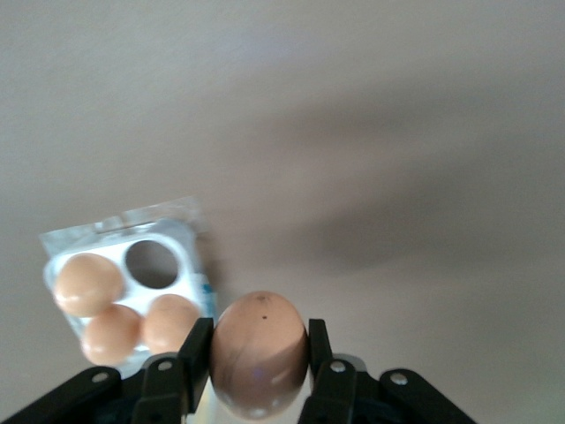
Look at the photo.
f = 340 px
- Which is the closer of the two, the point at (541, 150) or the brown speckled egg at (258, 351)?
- The brown speckled egg at (258, 351).
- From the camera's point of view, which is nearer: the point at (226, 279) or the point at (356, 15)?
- The point at (356, 15).
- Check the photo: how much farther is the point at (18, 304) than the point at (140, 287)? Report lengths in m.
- 0.042 metres.
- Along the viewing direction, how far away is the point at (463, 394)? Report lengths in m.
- 0.327 metres.
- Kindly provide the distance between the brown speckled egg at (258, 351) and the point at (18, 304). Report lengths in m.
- 0.284 metres.
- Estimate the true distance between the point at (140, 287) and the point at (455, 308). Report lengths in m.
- 0.257 metres.
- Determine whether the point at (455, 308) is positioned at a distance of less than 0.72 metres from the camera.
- Yes.
